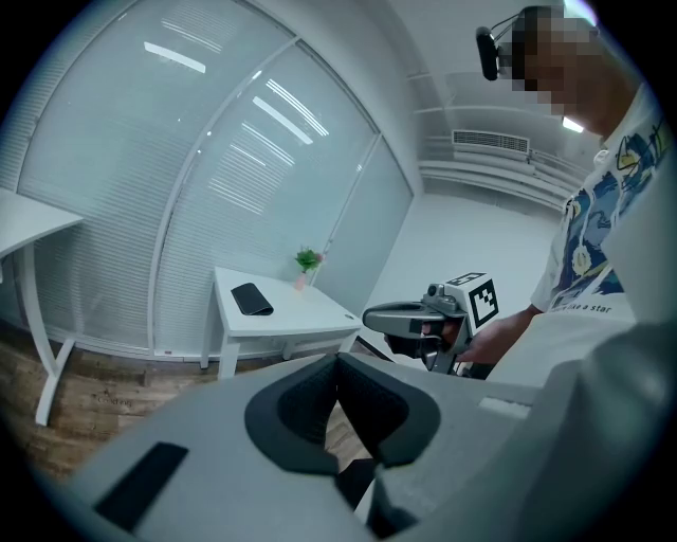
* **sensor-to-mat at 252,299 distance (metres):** 0.62
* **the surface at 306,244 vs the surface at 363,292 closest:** surface at 306,244
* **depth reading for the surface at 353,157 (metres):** 1.24
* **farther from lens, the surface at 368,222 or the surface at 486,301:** surface at 368,222
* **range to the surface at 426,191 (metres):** 2.19
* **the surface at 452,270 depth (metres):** 1.81
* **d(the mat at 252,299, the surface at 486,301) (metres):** 0.73
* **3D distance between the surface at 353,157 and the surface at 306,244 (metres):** 0.89
